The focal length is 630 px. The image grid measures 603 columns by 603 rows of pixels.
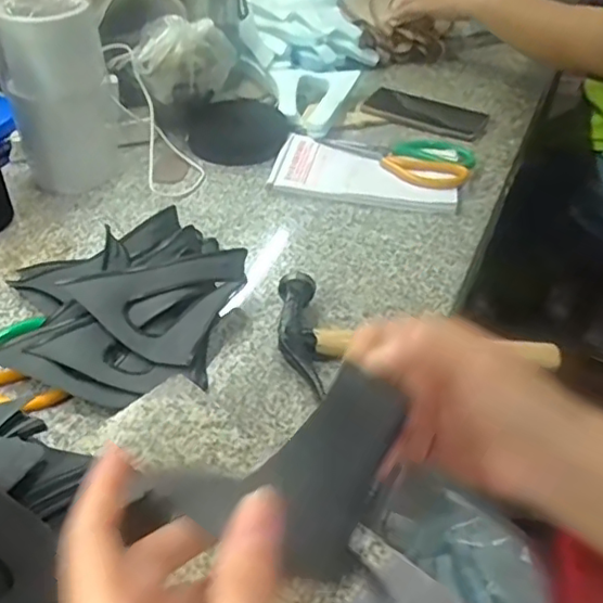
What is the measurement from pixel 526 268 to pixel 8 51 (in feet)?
3.94

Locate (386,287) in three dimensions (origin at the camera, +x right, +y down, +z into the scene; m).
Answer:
(0.082, -0.013, 0.625)

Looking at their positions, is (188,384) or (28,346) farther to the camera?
(28,346)

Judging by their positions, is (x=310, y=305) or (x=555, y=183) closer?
(x=310, y=305)

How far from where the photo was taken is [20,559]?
0.31 metres

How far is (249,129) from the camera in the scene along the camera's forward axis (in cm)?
84.0

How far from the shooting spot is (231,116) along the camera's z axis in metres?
0.83

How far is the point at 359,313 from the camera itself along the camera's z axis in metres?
0.59

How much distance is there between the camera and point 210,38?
0.82m

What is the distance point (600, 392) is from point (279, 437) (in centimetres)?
105.7

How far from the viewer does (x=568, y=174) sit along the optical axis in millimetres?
1111

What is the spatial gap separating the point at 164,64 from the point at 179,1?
161 millimetres

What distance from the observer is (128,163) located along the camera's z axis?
0.82m

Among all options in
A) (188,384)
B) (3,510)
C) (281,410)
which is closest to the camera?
(3,510)

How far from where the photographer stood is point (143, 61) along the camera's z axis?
0.76 metres

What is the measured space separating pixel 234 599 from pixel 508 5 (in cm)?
93.7

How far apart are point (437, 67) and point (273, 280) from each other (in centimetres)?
58.9

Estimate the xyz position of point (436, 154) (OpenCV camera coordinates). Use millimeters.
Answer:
(162, -178, 793)

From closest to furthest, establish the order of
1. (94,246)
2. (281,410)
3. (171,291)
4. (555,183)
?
1. (281,410)
2. (171,291)
3. (94,246)
4. (555,183)

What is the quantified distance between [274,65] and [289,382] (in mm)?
603

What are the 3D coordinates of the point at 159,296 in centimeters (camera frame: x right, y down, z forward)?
(-13.0, -0.4, 56.9)

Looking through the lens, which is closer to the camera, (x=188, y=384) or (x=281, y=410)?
(x=188, y=384)

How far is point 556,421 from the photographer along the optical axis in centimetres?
31.2
